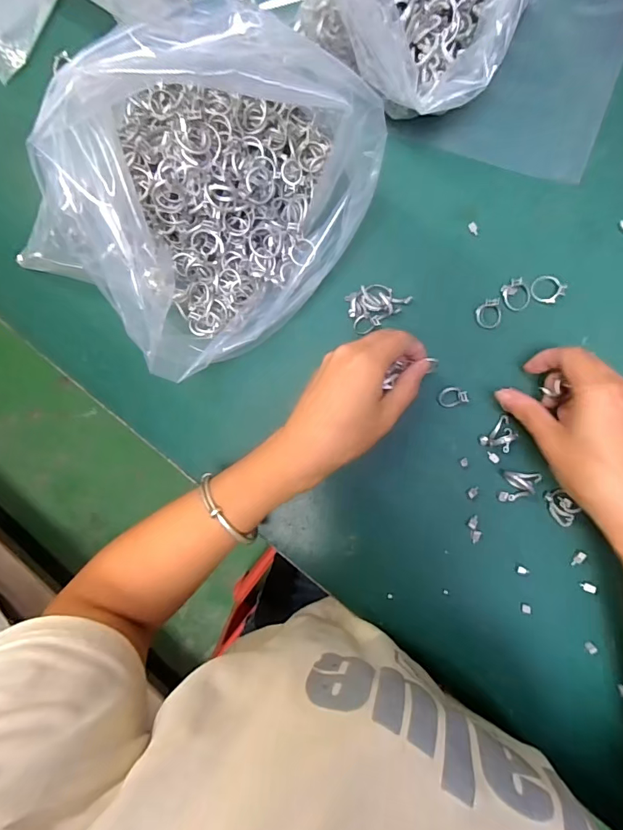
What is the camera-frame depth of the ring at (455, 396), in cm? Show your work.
Edge pixels: (437, 397), (469, 397)
Real span across the line of sight ≈ 2.5 cm
Span in the image = 469 - 437 = 32 px
Focal length ≈ 450 px
Depth = focal length · real span / span in the image = 450 · 2.5 / 32 = 35.2 cm
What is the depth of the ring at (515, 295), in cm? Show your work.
Edge pixels: (515, 278), (515, 311)
Real span across the line of sight ≈ 2.6 cm
Span in the image = 311 - 278 = 33 px
Depth = focal length · real span / span in the image = 450 · 2.6 / 33 = 35.5 cm
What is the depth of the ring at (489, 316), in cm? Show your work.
Edge pixels: (488, 299), (488, 330)
Real span across the line of sight ≈ 2.4 cm
Span in the image = 330 - 299 = 31 px
Depth = focal length · real span / span in the image = 450 · 2.4 / 31 = 34.8 cm
